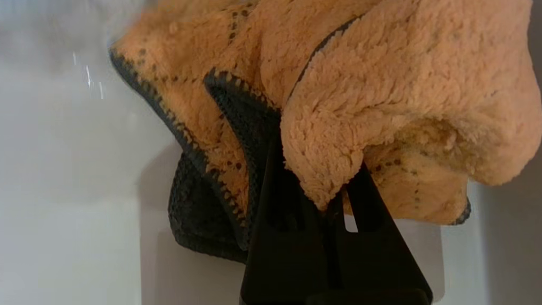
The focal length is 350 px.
more remote of the point at (x=61, y=43) and the towel near (x=406, y=79):
the point at (x=61, y=43)
the point at (x=76, y=69) vs the point at (x=493, y=149) farther:
the point at (x=76, y=69)
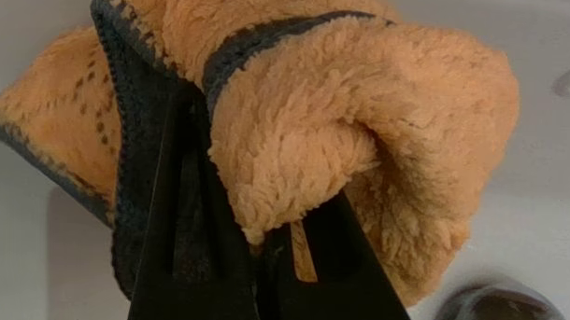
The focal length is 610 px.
more remote of the point at (x=530, y=217) and the towel near (x=328, y=109):
the point at (x=530, y=217)
the point at (x=410, y=95) vs the point at (x=526, y=171) farther:
the point at (x=526, y=171)
